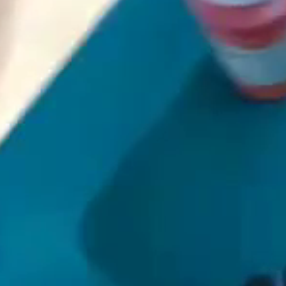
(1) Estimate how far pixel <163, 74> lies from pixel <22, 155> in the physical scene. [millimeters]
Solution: Just about 65 mm.
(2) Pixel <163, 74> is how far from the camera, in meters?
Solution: Estimated at 0.239 m.
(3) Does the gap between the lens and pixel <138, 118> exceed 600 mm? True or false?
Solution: False
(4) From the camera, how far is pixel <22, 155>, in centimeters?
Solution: That's 20.0 cm.
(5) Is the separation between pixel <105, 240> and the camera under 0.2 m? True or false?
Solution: False
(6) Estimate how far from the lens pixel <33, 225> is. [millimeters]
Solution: About 224 mm from the camera.
